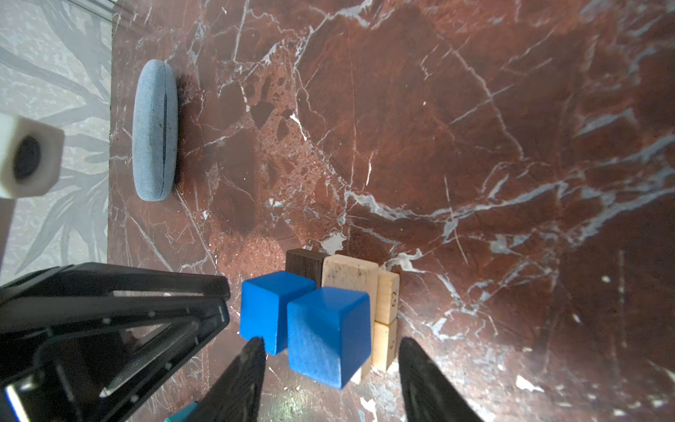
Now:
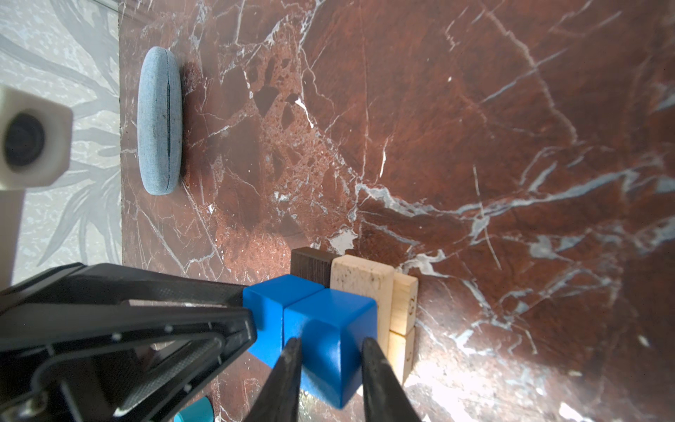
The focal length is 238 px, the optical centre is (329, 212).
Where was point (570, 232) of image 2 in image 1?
[520, 232]
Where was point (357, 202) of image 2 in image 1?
[346, 207]
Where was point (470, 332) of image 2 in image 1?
[444, 320]
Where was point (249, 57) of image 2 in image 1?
[246, 74]
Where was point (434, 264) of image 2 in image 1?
[413, 261]
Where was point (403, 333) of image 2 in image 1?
[386, 323]
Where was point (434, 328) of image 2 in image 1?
[413, 318]
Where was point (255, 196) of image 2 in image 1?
[250, 202]
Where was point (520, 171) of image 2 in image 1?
[481, 181]
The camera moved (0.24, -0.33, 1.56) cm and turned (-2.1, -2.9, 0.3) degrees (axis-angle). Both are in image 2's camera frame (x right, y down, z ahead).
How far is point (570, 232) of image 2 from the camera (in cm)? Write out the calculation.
Same point in image 1: (520, 232)
Lens distortion: small
With the camera's turn undone = (520, 232) rotated by (2.1, 2.9, -0.3) degrees = (540, 223)
Parallax in x = 540 - 570 = -30 px
Pixels from centre = 540 - 329 = 211 px
Depth = (focal length * move right - pixels from centre * move ahead) / parallax = (238 * 0.24 - 211 * 1.56) / (-30) = (57.12 - 329.16) / (-30) = -272.04 / (-30) = 9.1 cm
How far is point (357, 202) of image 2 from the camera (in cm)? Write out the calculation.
Same point in image 1: (346, 207)
Lens distortion: small
With the camera's turn undone = (346, 207) rotated by (2.1, 2.9, -0.3) degrees = (358, 198)
Parallax in y = 198 - 202 = -4 px, too small to triangulate
Depth ≈ 14.8 cm
